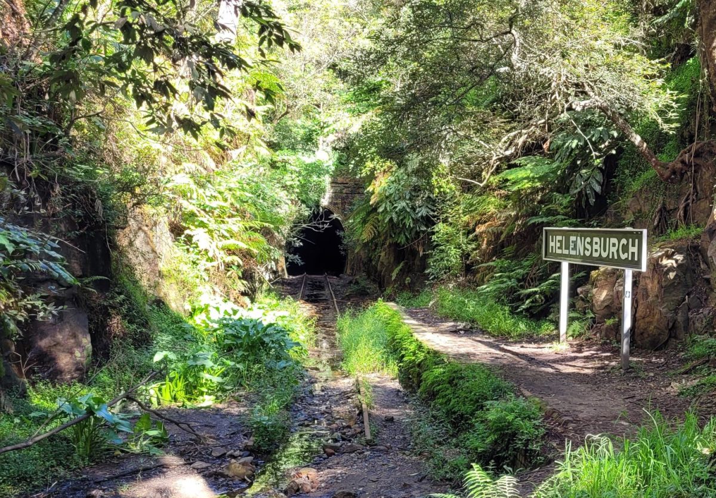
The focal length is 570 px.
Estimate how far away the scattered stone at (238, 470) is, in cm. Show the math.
Opposite edges: (223, 468), (253, 473)
Physical size ≈ 29.7 cm
Apparent size = √((253 - 223)² + (473 - 468)²) = 30 px
Depth = focal length × physical size / apparent size = 570 × 29.7 / 30 = 564.3 cm
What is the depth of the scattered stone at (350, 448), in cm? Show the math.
Opposite edges: (341, 448), (362, 448)
Physical size ≈ 22.7 cm
Apparent size = 362 - 341 = 21 px
Depth = focal length × physical size / apparent size = 570 × 22.7 / 21 = 616.1 cm
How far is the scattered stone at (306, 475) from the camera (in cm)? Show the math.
Opposite edges: (295, 471), (317, 477)
Physical size ≈ 22.1 cm
Apparent size = √((317 - 295)² + (477 - 471)²) = 23 px
Depth = focal length × physical size / apparent size = 570 × 22.1 / 23 = 547.7 cm
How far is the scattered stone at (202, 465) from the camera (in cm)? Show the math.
Opposite edges: (191, 464), (210, 466)
Physical size ≈ 19.4 cm
Apparent size = √((210 - 191)² + (466 - 464)²) = 19 px
Depth = focal length × physical size / apparent size = 570 × 19.4 / 19 = 582.0 cm
